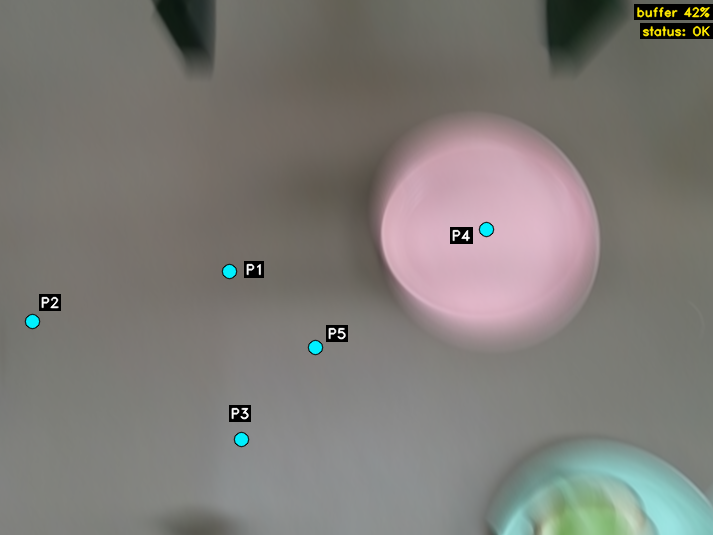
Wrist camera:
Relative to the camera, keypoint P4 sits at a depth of 21 inches.
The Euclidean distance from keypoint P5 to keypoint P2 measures 11 inches.
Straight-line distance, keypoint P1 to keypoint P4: 10 inches.
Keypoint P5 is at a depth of 21 inches.
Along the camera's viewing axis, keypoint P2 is 21 inches out.
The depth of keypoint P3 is 20 inches.
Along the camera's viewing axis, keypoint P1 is 21 inches out.
